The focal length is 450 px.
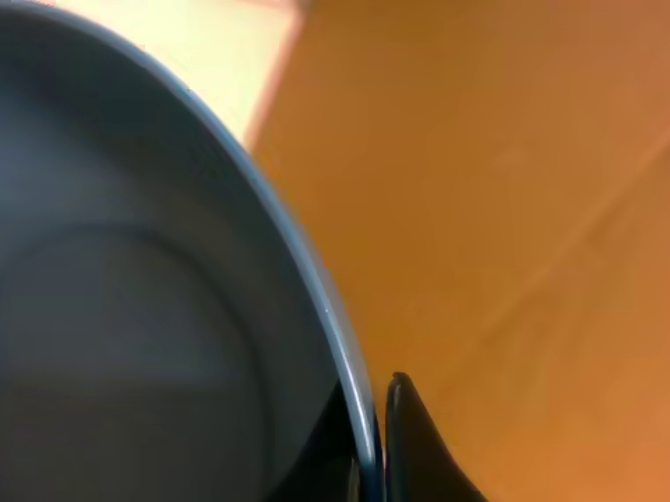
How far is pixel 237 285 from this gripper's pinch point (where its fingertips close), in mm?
51

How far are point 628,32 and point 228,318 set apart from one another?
1.398 feet

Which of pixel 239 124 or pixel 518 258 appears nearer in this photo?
pixel 518 258

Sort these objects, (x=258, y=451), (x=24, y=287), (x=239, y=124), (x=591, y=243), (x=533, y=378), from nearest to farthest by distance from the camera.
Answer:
(x=258, y=451), (x=24, y=287), (x=591, y=243), (x=533, y=378), (x=239, y=124)

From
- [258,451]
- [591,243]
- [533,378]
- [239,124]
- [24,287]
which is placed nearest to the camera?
[258,451]

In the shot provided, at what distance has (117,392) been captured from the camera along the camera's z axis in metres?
0.141

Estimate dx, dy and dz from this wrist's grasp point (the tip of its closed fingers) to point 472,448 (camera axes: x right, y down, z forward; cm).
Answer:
(16.6, 21.3, 46.1)

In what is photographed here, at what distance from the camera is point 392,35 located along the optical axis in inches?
18.73

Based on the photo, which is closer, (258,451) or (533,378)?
(258,451)

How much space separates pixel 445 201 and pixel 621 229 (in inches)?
6.84

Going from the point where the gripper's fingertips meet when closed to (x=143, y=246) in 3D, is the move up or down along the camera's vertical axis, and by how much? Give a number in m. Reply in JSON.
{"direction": "up", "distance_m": 0.036}

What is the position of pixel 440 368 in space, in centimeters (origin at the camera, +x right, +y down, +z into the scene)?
(13.1, 14.5, 55.1)

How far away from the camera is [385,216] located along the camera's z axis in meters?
0.536

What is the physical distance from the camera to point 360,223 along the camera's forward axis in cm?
55.8

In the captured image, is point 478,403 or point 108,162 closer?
point 108,162

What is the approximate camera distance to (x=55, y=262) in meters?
0.147

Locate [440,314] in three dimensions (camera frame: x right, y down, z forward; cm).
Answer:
(12.6, 7.5, 53.2)

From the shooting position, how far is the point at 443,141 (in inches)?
18.76

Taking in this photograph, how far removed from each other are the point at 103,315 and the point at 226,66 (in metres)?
0.441

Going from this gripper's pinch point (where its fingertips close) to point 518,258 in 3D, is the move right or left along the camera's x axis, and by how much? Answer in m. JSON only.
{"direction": "right", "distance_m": 0.188}

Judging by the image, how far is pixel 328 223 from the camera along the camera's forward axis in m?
0.583

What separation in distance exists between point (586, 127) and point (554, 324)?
0.202 metres

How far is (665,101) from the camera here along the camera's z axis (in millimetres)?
368

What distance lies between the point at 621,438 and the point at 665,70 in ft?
1.210

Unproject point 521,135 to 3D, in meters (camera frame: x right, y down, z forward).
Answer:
(0.185, -0.114, 0.435)

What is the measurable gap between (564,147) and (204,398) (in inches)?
16.08

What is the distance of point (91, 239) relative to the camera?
144mm
